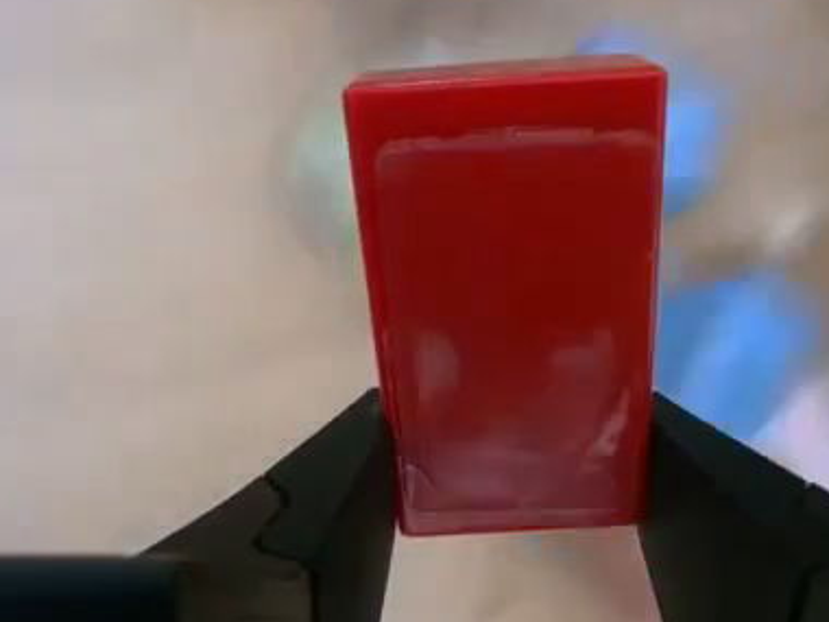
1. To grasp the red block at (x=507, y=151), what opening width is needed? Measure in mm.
Approximately 33 mm
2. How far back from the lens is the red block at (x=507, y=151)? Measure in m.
Approximately 0.078 m
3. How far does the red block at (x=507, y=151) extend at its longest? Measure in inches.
Approximately 2.3 in
